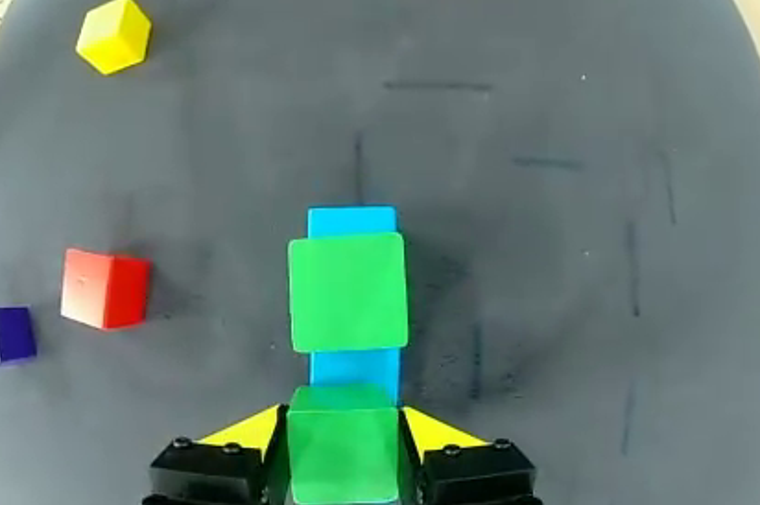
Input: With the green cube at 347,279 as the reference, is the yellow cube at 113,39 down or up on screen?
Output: Up.
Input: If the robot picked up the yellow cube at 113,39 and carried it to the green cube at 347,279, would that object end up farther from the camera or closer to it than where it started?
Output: Closer.
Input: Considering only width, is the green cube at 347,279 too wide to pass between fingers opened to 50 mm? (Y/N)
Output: N.
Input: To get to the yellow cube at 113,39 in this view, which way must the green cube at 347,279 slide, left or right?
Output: Left.
